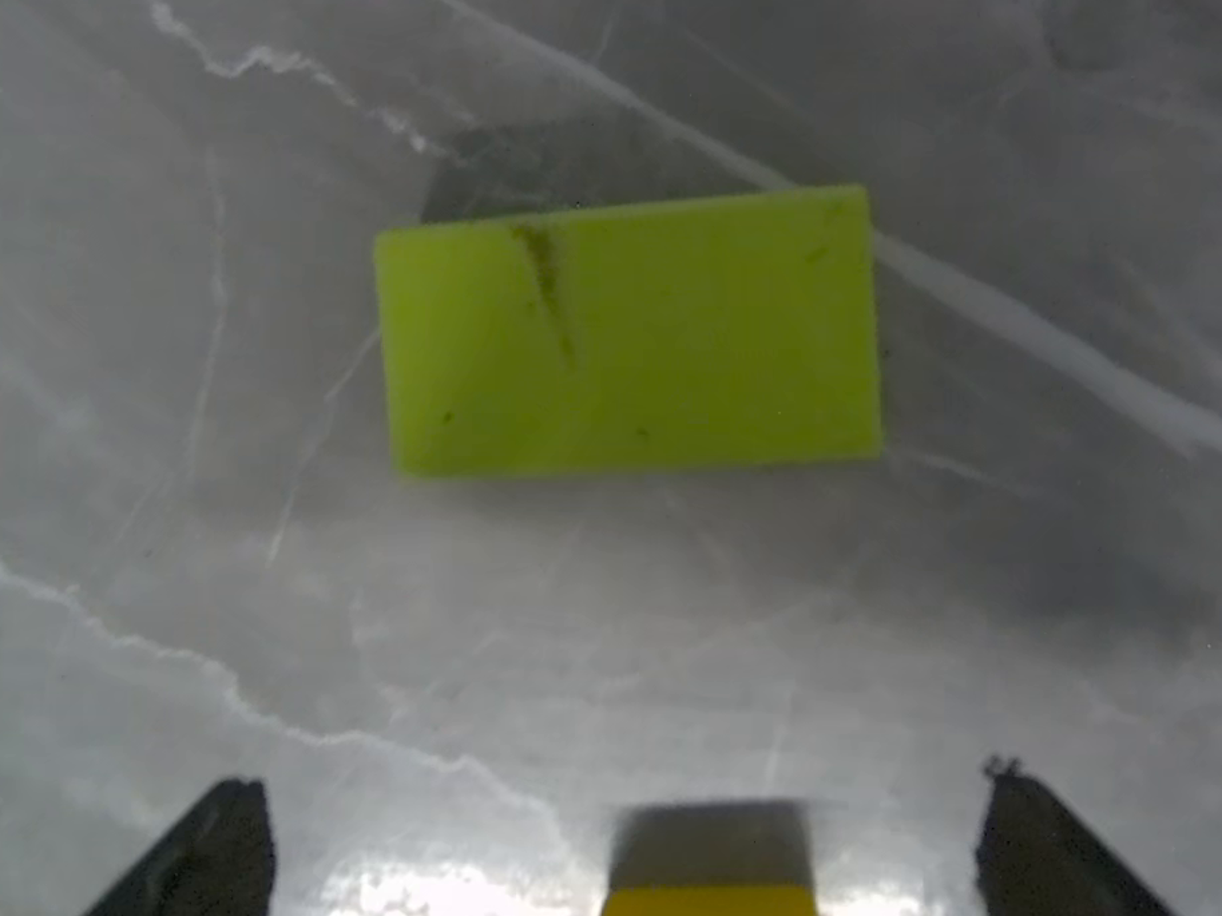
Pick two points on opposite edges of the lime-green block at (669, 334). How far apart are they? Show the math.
Actual span ≈ 5.9 cm
Opposite edges: (384, 354), (875, 320)
Apparent span = √((875 − 384)² + (354 − 320)²) = 492 px
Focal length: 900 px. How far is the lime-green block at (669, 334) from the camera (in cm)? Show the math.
Distance = focal length × actual span ÷ apparent span = 900 × 5.9 ÷ 492 = 10.8 cm
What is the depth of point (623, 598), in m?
0.126
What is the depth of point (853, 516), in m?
0.121
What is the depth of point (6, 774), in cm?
14.2
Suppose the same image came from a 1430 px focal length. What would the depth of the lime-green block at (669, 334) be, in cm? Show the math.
Distance = focal length × actual span ÷ apparent span = 1430 × 5.9 ÷ 492 = 17.1 cm
